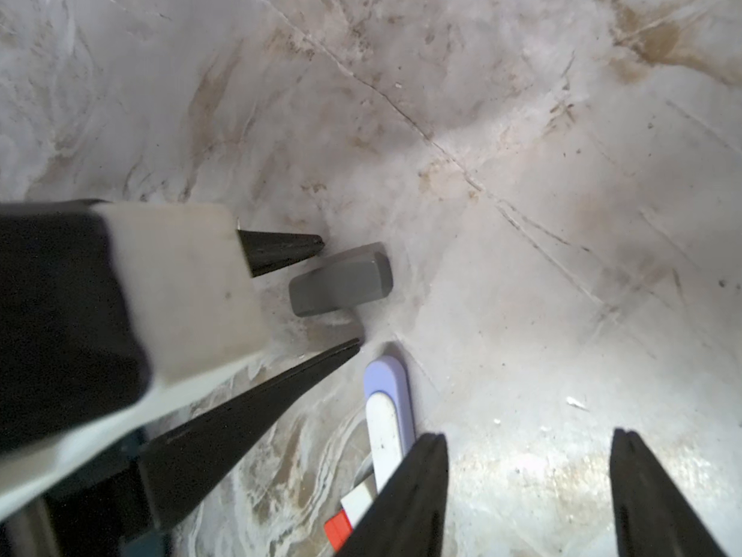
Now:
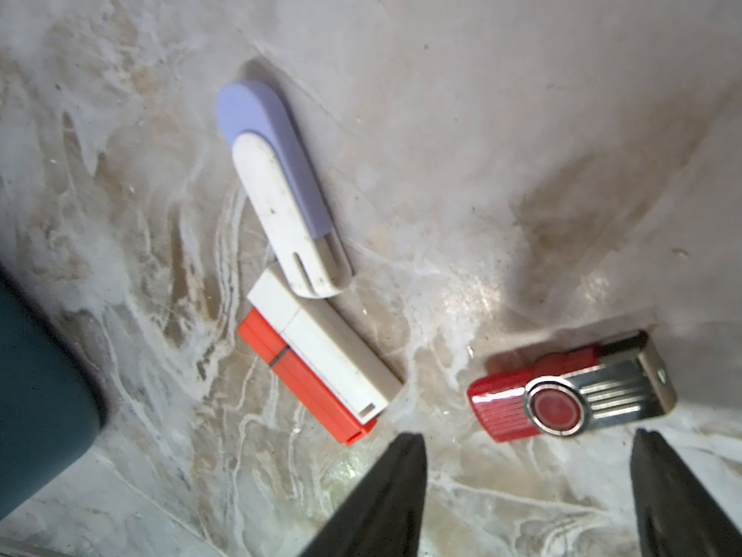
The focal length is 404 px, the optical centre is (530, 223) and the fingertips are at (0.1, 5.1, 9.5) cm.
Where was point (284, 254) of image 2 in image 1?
[381, 477]
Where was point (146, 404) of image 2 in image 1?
out of view
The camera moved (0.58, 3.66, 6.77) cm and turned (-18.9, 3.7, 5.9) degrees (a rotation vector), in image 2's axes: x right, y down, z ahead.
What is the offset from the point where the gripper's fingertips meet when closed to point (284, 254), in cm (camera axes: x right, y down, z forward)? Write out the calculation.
Same point in image 1: (381, 477)
Lens distortion: small
Corrected for the turn = (381, 477) rotated by (18.9, -3.7, -5.9) degrees = (391, 335)
Disparity in x = 391 - 284 = 107 px
Pixels from centre = 391 - 530 = -139 px
Depth = (focal length · move right - pixels from centre · move ahead) / disparity = (404 · 0.58 - (-139) · 6.77) / 107 = (234.32 - (-941.03)) / 107 = 1175.35 / 107 = 11.0 cm
Right of the camera = (x - centre x) · depth / focal length = (284 - 530) · 11.0 / 404 = -6.7 cm
Down from the camera = (y - centre y) · depth / focal length = (254 - 223) · 11.0 / 404 = 0.8 cm
From the fingertips = (right, down, depth) - fingertips = (-6.7, 0.8, 11.0) - (0.1, 5.1, 9.5) = (-6.8, -4.3, 1.5) cm
Between the fingers? no
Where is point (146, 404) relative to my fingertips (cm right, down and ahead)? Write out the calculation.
Same point in image 1: out of view, so can't triangulate
Estimated depth ≈ 19.5 cm
Right of the camera ≈ -18.6 cm
Down from the camera ≈ 8.2 cm
From the fingertips = (right, down, depth) - fingertips = (-18.6, 8.2, 19.5) - (0.1, 5.1, 9.5) = (-18.7, 3.1, 10.0) cm
Between the fingers? no
